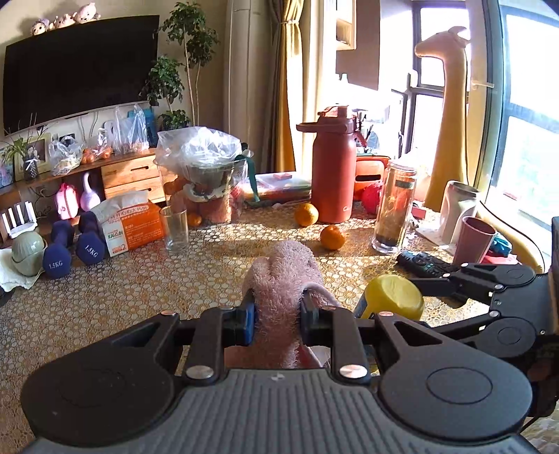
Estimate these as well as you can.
camera-to-spot at (x=65, y=194) distance: 4 feet
depth at the spot at (x=422, y=212): 2 feet
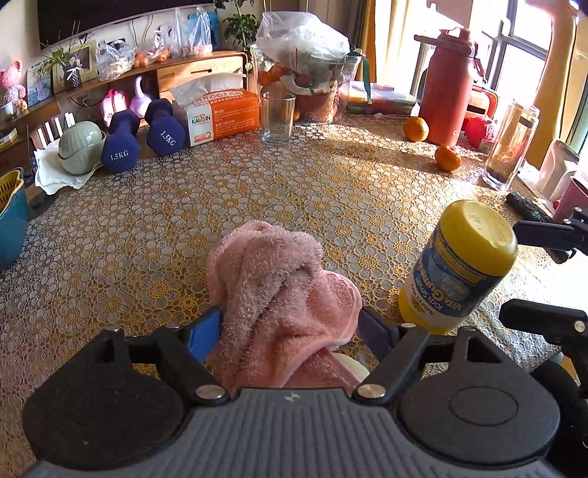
depth at the spot at (x=94, y=98): 4 feet
